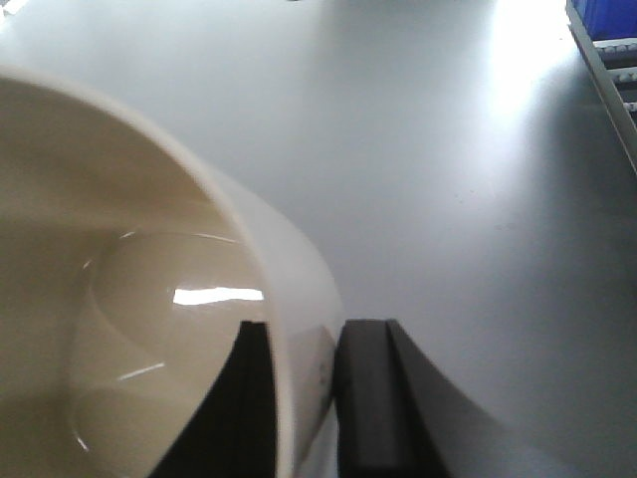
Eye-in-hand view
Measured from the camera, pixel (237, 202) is 9.7 cm away.
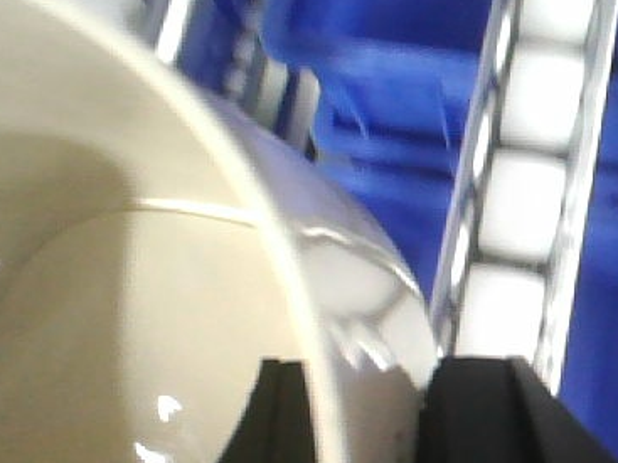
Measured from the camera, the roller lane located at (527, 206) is 23.6 cm away.
